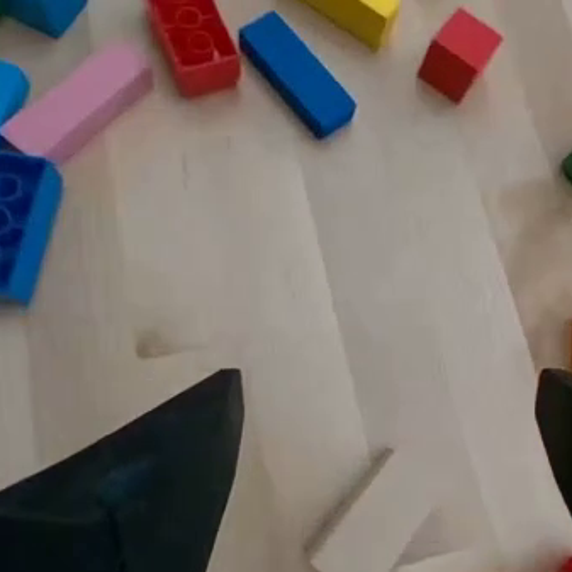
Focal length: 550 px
Estimate the distance from the camera to the pink bar at (51, 128). Roughly is fine.
Answer:
26 cm.
How long is the pink bar at (51, 128)? Roughly is fine.
Answer:
7 cm.
Range to the blue brick at (286, 61)? Roughly is fine.
Answer:
29 cm.
